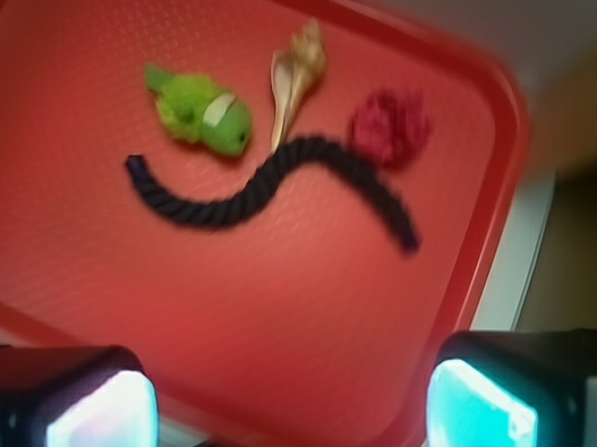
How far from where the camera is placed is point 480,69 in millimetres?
283

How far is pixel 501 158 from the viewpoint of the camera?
0.912 ft

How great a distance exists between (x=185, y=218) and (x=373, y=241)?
0.130 meters

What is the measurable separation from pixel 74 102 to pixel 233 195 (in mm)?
133

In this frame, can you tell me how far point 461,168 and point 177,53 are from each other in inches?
8.82

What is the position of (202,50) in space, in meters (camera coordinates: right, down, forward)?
(-0.069, -0.126, 0.268)

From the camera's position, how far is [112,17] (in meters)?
0.263

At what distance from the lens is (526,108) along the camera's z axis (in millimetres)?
281

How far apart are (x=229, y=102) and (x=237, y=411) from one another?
0.203 metres

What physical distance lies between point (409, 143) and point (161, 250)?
182 mm

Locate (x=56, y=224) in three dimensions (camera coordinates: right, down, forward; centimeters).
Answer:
(-16.6, 0.0, 24.3)

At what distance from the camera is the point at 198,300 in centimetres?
24.7

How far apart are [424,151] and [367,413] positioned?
19.1 cm

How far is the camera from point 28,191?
9.56 inches

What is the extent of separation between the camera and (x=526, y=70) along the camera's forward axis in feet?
0.935

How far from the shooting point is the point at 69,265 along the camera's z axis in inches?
9.47

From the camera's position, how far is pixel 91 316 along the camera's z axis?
0.238 meters

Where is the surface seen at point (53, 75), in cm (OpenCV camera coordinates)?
(-17.6, -10.8, 25.4)
